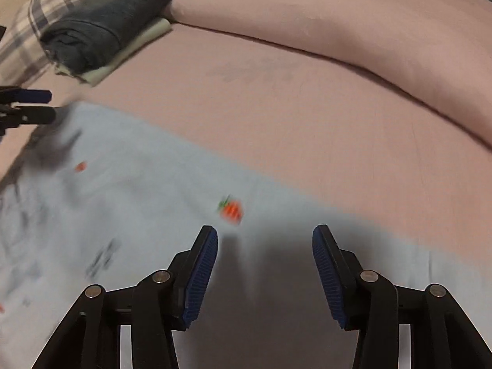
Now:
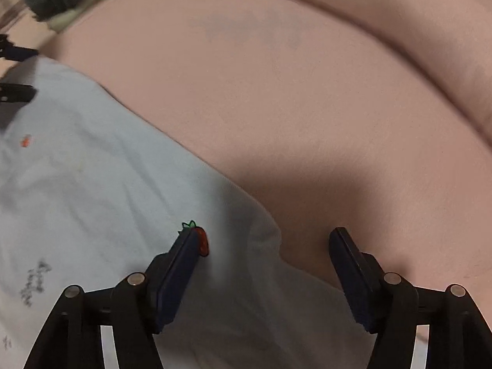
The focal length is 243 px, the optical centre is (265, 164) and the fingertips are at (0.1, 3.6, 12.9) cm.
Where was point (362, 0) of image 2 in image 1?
[327, 41]
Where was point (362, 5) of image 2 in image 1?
[329, 45]
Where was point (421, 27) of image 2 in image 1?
[371, 49]
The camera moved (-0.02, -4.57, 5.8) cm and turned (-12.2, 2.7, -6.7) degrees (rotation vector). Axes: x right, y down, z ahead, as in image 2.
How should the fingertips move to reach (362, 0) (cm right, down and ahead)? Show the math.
In image 1: (327, 41)
Lens distortion: too large to triangulate
Depth ≈ 15.7 cm
Right of the camera ≈ 8.1 cm
Down from the camera ≈ -13.8 cm
Offset = (right, down, depth) - fingertips = (8.1, -13.8, 15.7) - (0.1, 3.6, 12.9) = (8.0, -17.4, 2.8) cm
Is that point where the fingertips would close? no
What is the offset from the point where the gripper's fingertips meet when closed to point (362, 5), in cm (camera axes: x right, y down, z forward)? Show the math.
In image 1: (329, 45)
Lens distortion: too large to triangulate
Depth ≈ 16.1 cm
Right of the camera ≈ 8.3 cm
Down from the camera ≈ -13.6 cm
Offset = (right, down, depth) - fingertips = (8.3, -13.6, 16.1) - (0.1, 3.6, 12.9) = (8.2, -17.2, 3.2) cm
Is that point where the fingertips would close? no
